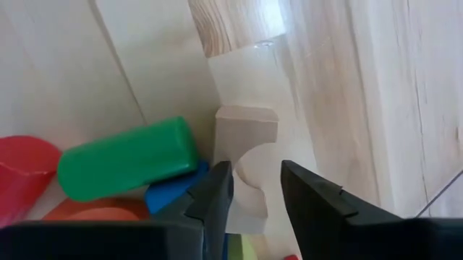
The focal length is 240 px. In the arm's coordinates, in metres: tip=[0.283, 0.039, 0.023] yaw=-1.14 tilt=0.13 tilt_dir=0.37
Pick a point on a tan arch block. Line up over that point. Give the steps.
Tan arch block: pixel (246, 147)
Where the gripper would land: (252, 152)
Gap right in the image ~ -0.006 m
Gap up in the image ~ 0.011 m
Image right, in the arm's axes = (cos(yaw), sin(yaw)) = (cos(-1.14), sin(-1.14)) = (0.418, -0.909)
Image up, in the arm's axes = (-sin(yaw), cos(yaw)) = (0.909, 0.418)
Move = gap right * image right + gap up * image up = -0.006 * (0.418, -0.909) + 0.011 * (0.909, 0.418) = (0.007, 0.010) m
New position = tip + move = (0.283, 0.039) + (0.007, 0.010) = (0.290, 0.049) m
Distance to move = sqrt(0.007**2 + 0.010**2) = 0.012 m
Already lined up (within 0.02 m)? 0.012 < 0.02, so yes
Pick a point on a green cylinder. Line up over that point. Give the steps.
Green cylinder: pixel (126, 160)
Where the gripper would land: (252, 152)
Gap right in the image ~ -0.062 m
Gap up in the image ~ 0.004 m
Image right, in the arm's axes = (cos(yaw), sin(yaw)) = (cos(-1.14), sin(-1.14)) = (0.418, -0.909)
Image up, in the arm's axes = (-sin(yaw), cos(yaw)) = (0.909, 0.418)
Move = gap right * image right + gap up * image up = -0.062 * (0.418, -0.909) + 0.004 * (0.909, 0.418) = (-0.022, 0.058) m
New position = tip + move = (0.283, 0.039) + (-0.022, 0.058) = (0.261, 0.097) m
Distance to move = sqrt((-0.022)**2 + 0.058**2) = 0.062 m
Already lined up (within 0.02 m)? 0.062 >= 0.02, so no
